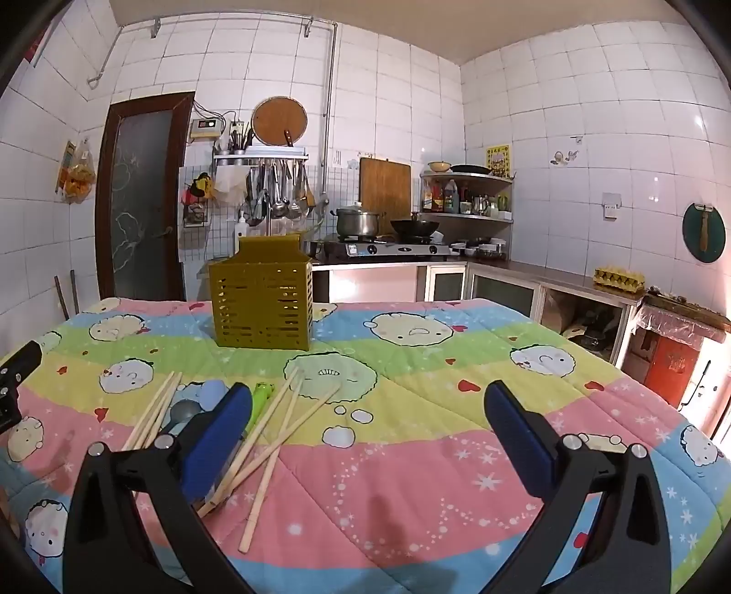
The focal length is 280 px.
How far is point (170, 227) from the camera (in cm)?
138.0
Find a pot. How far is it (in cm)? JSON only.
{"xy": [356, 221], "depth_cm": 151.7}
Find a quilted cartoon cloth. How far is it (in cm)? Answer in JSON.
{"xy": [397, 490], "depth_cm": 16.8}
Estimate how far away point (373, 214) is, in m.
1.527
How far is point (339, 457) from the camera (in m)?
0.203
